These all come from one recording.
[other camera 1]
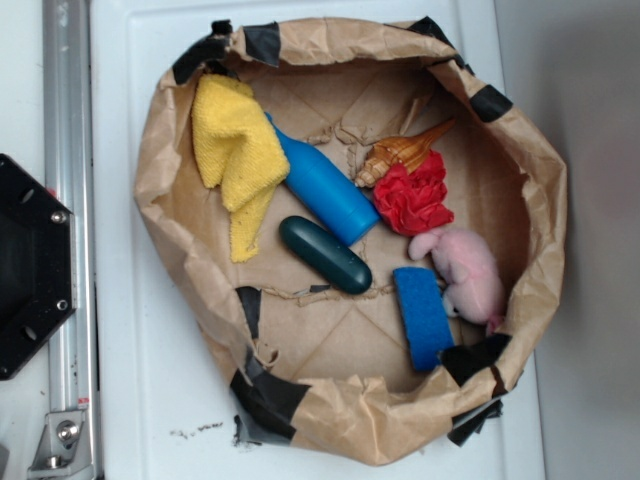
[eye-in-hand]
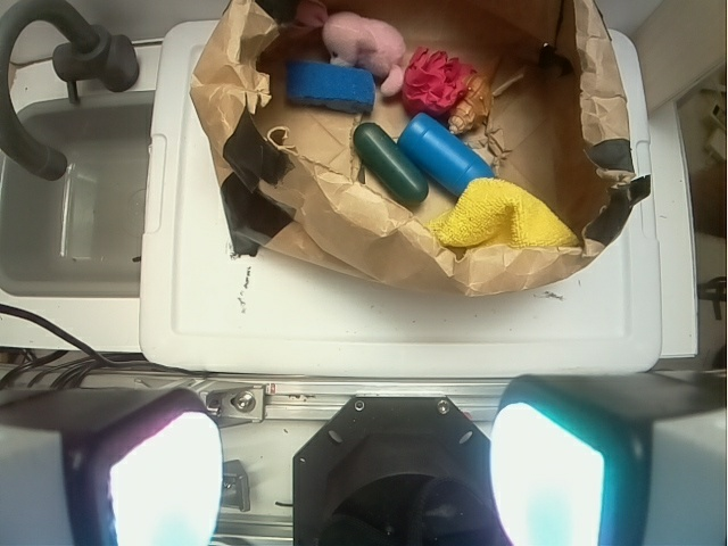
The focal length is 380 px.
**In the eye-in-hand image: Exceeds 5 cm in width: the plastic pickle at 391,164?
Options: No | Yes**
No

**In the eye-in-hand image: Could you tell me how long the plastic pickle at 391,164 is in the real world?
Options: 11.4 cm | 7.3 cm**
7.3 cm

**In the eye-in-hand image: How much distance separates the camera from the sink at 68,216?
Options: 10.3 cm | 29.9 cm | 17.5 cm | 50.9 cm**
29.9 cm

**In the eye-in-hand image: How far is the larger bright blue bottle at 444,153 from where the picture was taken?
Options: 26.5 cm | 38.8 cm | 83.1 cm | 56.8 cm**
26.5 cm

